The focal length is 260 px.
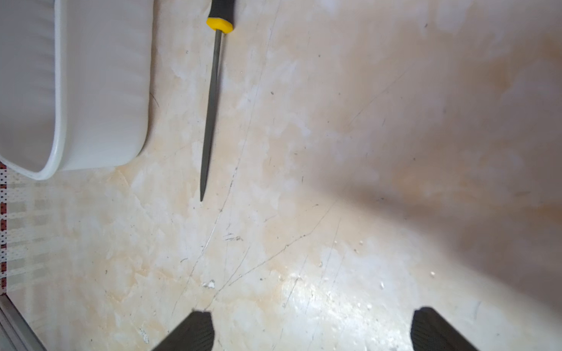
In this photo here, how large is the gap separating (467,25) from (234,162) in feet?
0.492

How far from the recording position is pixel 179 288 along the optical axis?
0.745 ft

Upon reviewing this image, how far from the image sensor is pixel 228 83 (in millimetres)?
189

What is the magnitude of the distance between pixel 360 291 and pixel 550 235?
88 millimetres

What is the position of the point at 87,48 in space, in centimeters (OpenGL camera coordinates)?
(-12.8, 7.9, -18.9)

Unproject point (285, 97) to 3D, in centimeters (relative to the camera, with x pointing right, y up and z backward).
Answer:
(0.4, 4.5, -16.1)

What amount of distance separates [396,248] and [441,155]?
0.048 m

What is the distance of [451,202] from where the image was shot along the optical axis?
0.364ft

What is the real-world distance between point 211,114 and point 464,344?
0.614ft

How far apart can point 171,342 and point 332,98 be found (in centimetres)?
12.5

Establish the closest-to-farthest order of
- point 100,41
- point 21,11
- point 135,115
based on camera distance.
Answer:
point 100,41, point 135,115, point 21,11

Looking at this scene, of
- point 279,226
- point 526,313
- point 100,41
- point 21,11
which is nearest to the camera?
point 526,313

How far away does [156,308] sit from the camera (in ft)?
0.811

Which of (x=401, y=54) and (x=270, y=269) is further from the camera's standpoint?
(x=270, y=269)

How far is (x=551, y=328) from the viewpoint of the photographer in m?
0.091

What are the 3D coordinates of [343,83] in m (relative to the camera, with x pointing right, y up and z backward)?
(0.035, 0.047, -0.140)

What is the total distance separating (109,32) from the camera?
200mm

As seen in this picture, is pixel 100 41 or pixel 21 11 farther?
pixel 21 11

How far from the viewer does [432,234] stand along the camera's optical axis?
0.116 meters

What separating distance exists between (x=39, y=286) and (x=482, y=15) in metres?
0.586

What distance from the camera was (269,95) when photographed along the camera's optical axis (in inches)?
6.63

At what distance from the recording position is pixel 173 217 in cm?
22.9

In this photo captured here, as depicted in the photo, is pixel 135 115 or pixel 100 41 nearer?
pixel 100 41
